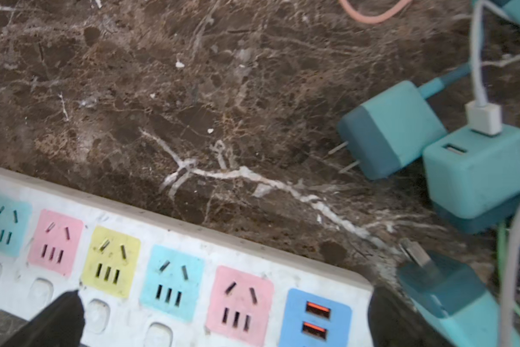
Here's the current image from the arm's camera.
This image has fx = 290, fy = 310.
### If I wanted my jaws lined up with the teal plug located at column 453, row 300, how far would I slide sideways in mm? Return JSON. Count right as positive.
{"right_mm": 111}

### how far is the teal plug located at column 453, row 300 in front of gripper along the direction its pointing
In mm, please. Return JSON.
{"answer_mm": 29}

